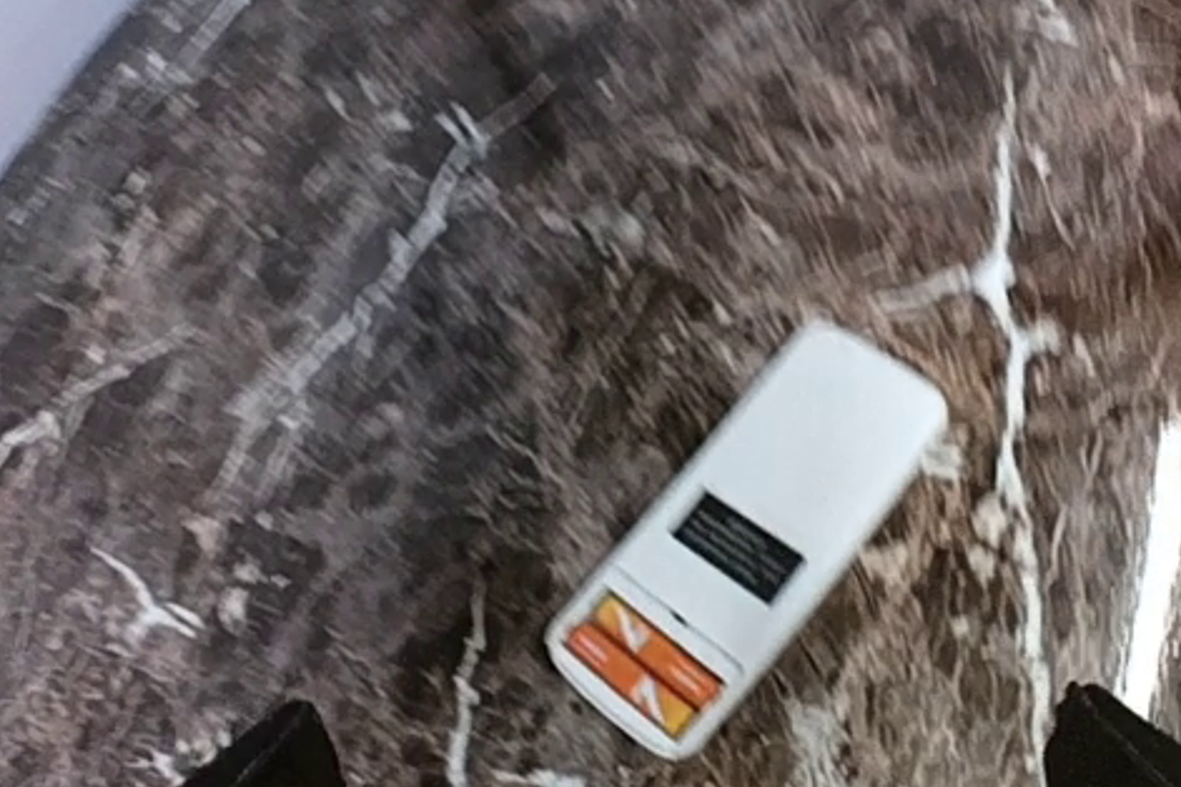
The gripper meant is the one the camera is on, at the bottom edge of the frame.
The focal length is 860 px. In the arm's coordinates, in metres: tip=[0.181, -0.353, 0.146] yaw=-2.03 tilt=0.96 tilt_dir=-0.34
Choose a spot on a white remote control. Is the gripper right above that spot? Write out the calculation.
White remote control: at (761, 522)
Spot straight below the gripper: (780, 752)
Offset right in the image ≈ -0.002 m
Offset up in the image ≈ 0.065 m
Image right, in the arm's axes = (cos(yaw), sin(yaw)) = (cos(-2.03), sin(-2.03)) = (-0.443, -0.896)
Image up, in the arm's axes = (-sin(yaw), cos(yaw)) = (0.896, -0.443)
Move = offset right * image right + offset up * image up = -0.002 * (-0.443, -0.896) + 0.065 * (0.896, -0.443) = (0.059, -0.027) m
New position = tip + move = (0.181, -0.353) + (0.059, -0.027) = (0.240, -0.380) m
Distance to move = sqrt(0.059^2 + (-0.027)^2) = 0.065 m
Lined up (within 0.02 m)? 0.065 >= 0.02, so no
